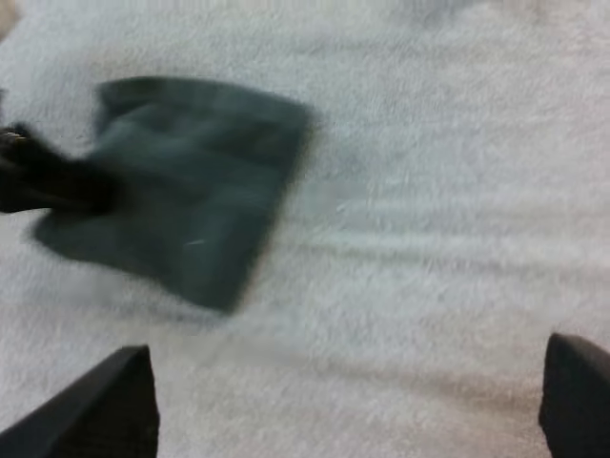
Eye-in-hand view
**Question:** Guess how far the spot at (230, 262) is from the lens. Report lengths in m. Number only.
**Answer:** 0.399

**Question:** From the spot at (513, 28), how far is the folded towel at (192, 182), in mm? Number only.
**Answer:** 241

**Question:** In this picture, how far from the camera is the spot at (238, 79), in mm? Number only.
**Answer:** 439

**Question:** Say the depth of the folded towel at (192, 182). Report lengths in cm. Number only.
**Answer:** 42.6

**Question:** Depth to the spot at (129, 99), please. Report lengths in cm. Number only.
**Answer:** 46.7

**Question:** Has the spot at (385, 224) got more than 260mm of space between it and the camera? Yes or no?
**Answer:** yes

